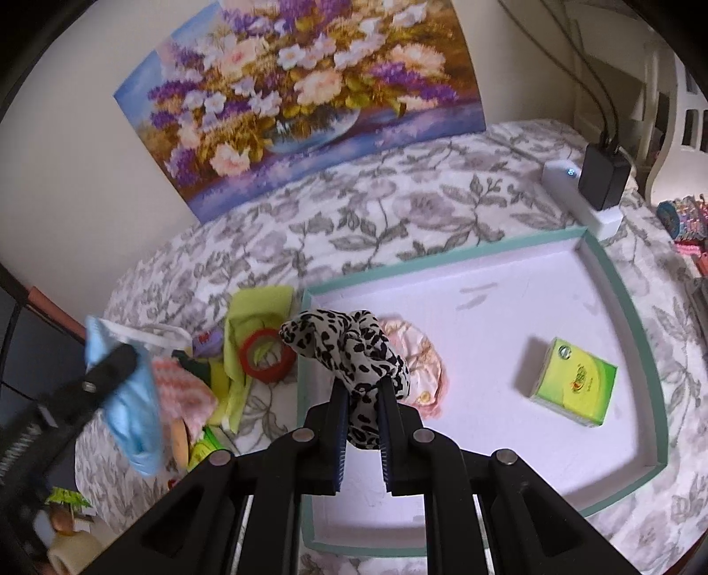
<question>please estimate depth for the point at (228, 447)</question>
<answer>228 mm.</answer>
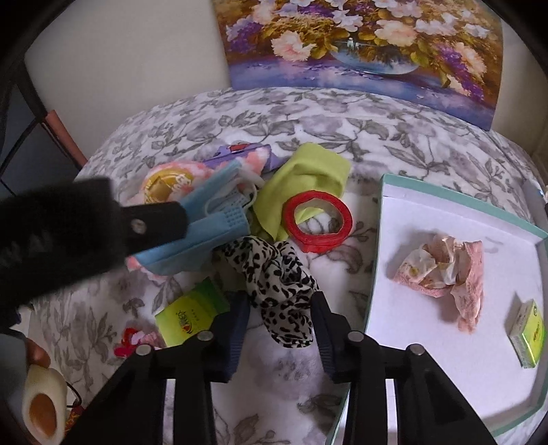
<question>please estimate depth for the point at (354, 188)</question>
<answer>205 mm.</answer>
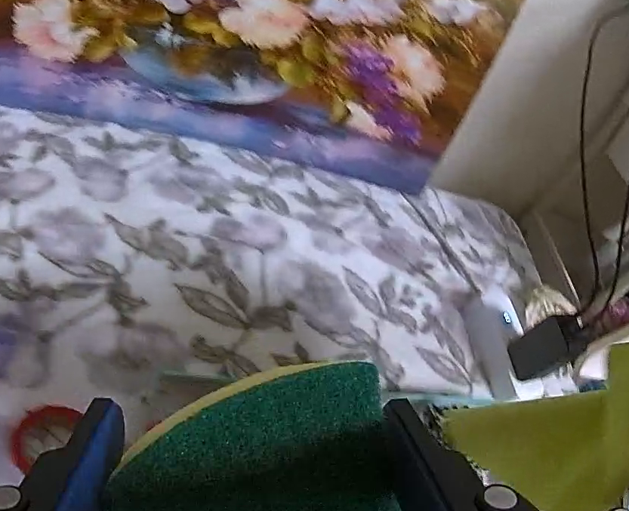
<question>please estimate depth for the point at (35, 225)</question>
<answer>327 mm.</answer>
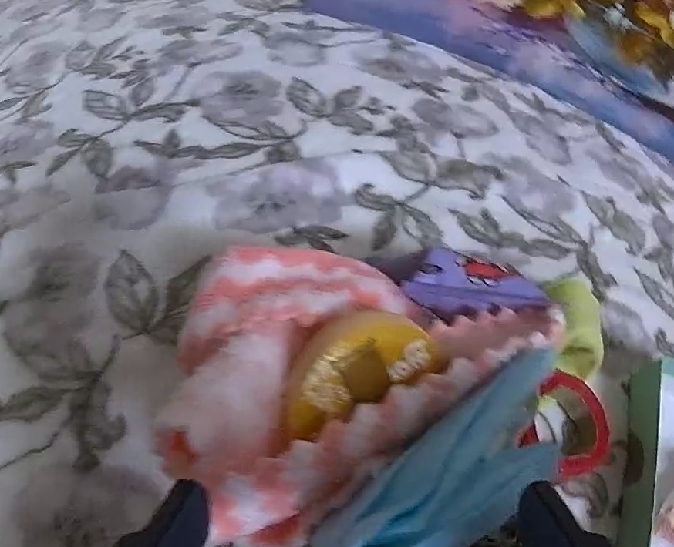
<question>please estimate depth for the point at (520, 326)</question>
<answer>155 mm.</answer>
